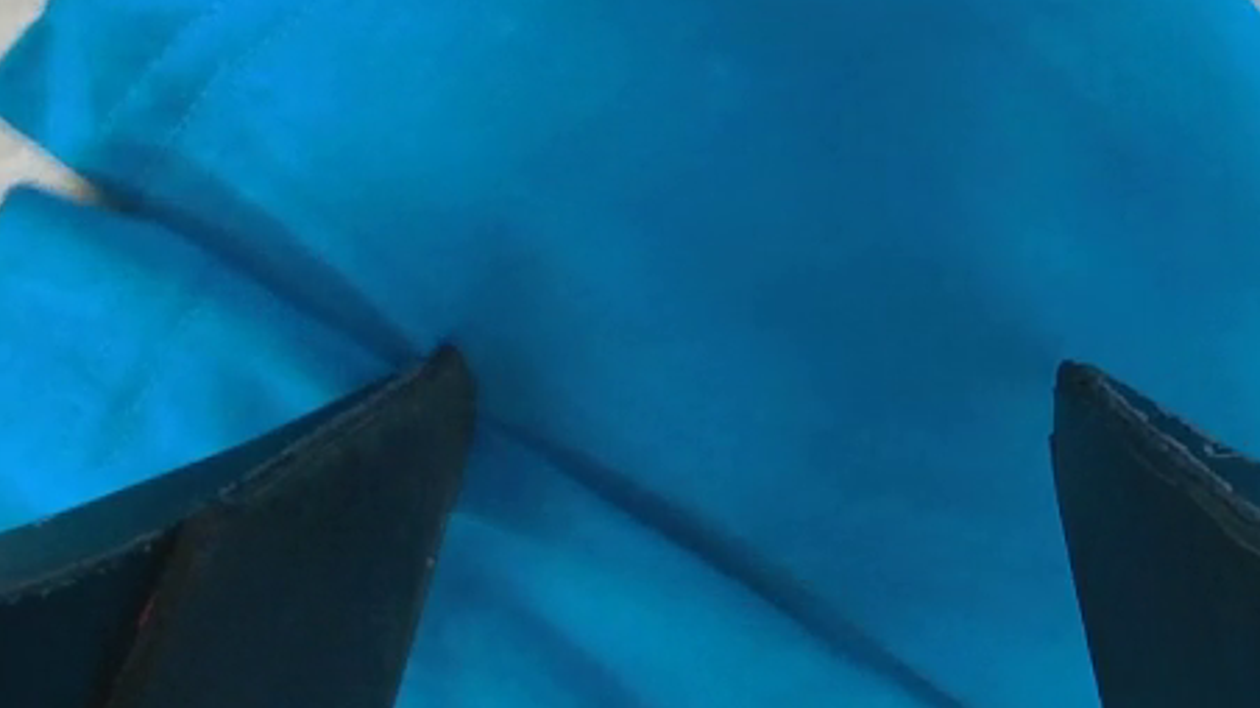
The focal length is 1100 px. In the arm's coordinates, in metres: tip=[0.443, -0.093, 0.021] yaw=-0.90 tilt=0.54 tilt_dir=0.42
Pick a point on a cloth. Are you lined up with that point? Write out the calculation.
Cloth: at (659, 9)
Going straight down, the gripper lands at: (746, 364)
Gap right in the image ≈ -0.010 m
Gap up in the image ≈ 0.050 m
Image right, in the arm's axes = (cos(yaw), sin(yaw)) = (cos(-0.90), sin(-0.90)) = (0.622, -0.783)
Image up, in the arm's axes = (-sin(yaw), cos(yaw)) = (0.783, 0.622)
Move = gap right × image right + gap up × image up = -0.010 × (0.622, -0.783) + 0.050 × (0.783, 0.622) = (0.033, 0.039) m
Goal = tip + move = (0.443, -0.093) + (0.033, 0.039) = (0.476, -0.054) m
Length of the move = √(0.033² + 0.039²) = 0.051 m
Lined up (within 0.02 m)? 0.051 ≥ 0.02, so no
